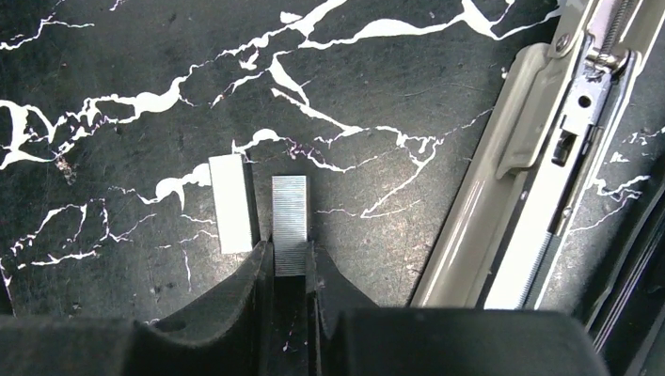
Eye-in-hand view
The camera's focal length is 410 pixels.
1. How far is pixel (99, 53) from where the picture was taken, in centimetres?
15.2
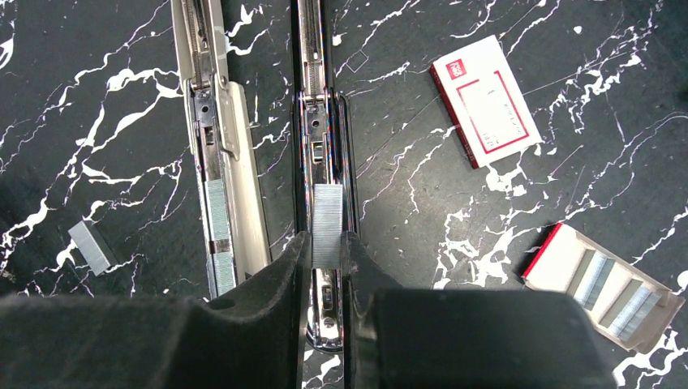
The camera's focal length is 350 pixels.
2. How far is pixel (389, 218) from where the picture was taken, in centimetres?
21.6
